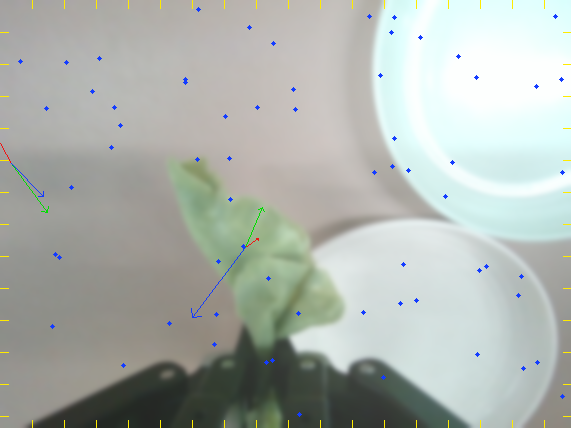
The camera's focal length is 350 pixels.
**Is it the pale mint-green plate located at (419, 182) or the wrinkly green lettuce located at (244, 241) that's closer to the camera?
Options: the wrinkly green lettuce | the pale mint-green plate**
the wrinkly green lettuce

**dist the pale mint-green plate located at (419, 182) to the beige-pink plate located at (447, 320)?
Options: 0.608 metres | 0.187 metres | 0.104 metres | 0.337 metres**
0.104 metres

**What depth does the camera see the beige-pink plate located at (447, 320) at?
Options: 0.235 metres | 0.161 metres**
0.235 metres

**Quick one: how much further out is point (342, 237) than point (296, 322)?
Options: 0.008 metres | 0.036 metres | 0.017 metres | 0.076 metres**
0.076 metres

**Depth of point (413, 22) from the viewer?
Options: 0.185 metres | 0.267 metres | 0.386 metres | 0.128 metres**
0.185 metres

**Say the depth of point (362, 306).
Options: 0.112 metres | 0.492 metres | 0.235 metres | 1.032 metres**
0.235 metres

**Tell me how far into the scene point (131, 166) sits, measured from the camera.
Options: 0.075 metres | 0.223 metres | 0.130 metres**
0.223 metres

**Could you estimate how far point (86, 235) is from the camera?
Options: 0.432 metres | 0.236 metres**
0.236 metres

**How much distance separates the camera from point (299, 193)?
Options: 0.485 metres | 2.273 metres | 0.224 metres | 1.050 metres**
0.224 metres

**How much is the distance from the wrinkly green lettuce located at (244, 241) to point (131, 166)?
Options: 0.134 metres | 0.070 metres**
0.134 metres

